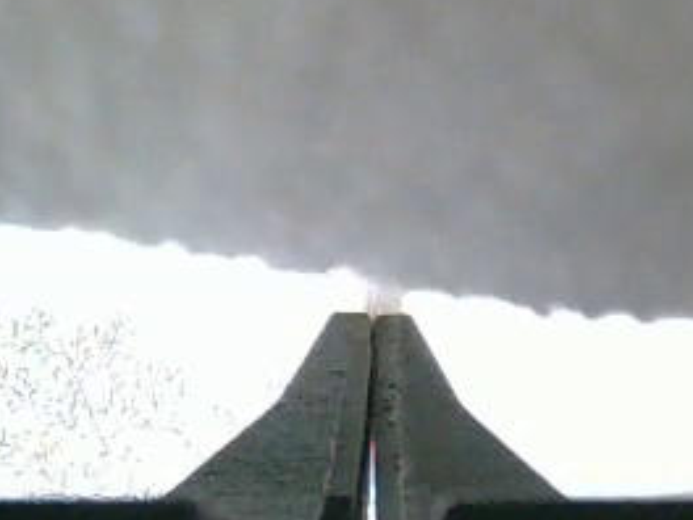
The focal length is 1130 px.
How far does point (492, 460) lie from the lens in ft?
0.305

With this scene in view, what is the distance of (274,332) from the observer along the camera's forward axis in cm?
21.6

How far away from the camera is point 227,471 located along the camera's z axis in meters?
0.092

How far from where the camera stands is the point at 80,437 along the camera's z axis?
0.227 m

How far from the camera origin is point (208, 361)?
21.9 centimetres

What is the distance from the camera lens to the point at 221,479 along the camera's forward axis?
90 millimetres

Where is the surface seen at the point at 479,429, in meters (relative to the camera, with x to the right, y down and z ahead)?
(0.012, 0.015, 0.102)

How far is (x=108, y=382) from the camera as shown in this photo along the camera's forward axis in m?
0.220

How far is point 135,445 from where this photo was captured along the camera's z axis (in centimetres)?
22.9

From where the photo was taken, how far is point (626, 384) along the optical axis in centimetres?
18.6

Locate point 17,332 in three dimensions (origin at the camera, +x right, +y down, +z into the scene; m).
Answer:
(-0.061, 0.013, 0.212)

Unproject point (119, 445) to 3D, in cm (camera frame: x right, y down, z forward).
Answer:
(-4.5, 3.6, 22.9)
